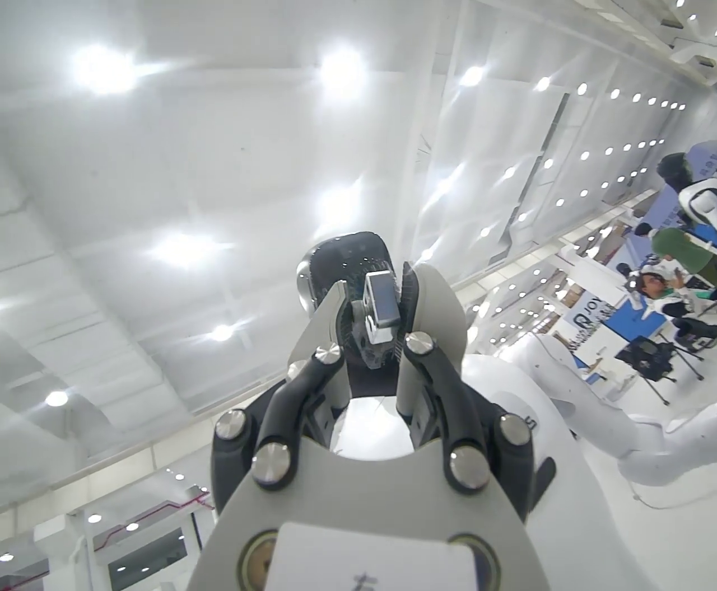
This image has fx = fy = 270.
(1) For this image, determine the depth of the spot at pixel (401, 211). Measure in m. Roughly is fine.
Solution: 4.38 m
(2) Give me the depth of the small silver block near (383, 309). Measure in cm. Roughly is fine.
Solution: 12 cm
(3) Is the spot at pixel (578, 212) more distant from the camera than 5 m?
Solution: yep
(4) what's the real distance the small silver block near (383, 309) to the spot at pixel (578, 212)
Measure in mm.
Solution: 8509 mm
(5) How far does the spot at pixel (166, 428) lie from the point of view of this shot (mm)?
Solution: 4360 mm
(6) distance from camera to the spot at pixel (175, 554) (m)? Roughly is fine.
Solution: 4.26 m
